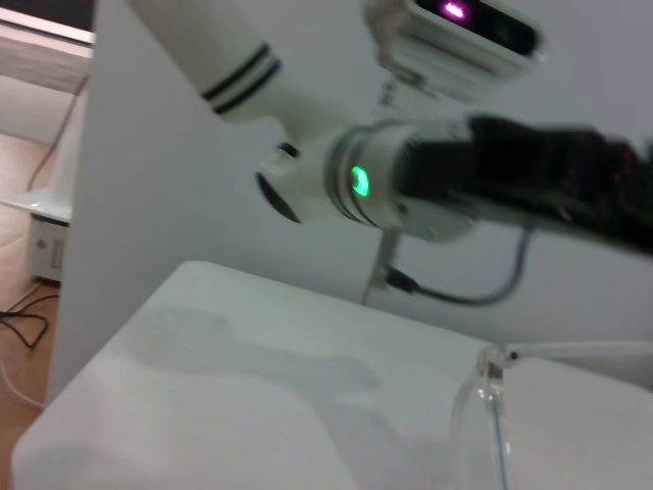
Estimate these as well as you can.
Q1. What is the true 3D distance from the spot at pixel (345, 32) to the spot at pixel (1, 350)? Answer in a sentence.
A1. The distance from the spot at pixel (345, 32) to the spot at pixel (1, 350) is 164 centimeters.

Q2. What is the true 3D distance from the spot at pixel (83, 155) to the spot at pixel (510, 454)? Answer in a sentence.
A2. The distance from the spot at pixel (83, 155) to the spot at pixel (510, 454) is 60 centimeters.

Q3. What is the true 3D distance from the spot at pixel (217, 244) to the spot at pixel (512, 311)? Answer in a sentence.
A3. The distance from the spot at pixel (217, 244) to the spot at pixel (512, 311) is 38 centimeters.

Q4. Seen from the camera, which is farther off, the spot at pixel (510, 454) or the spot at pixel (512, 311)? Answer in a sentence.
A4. Of the spot at pixel (510, 454) and the spot at pixel (512, 311), the one sitting further away is the spot at pixel (512, 311).

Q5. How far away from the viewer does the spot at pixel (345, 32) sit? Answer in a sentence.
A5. The range from the camera to the spot at pixel (345, 32) is 69 centimeters.

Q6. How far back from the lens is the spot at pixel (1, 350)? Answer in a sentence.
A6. The distance from the camera to the spot at pixel (1, 350) is 186 centimeters.

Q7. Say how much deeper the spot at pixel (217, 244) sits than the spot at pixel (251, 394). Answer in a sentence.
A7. The difference in camera distance, the spot at pixel (217, 244) minus the spot at pixel (251, 394), is 27 centimeters.

